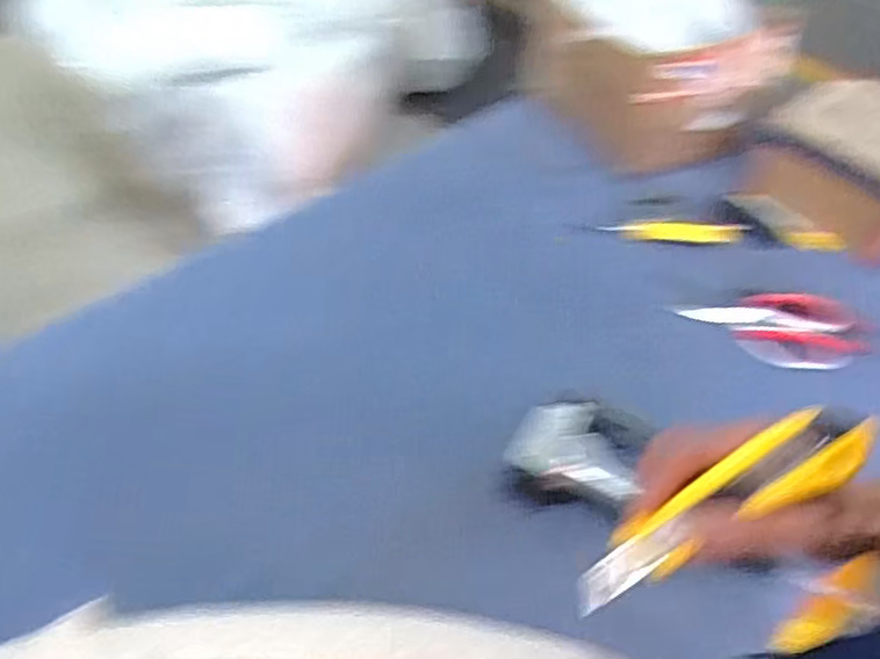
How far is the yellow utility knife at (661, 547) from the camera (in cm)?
38.3
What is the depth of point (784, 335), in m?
0.843
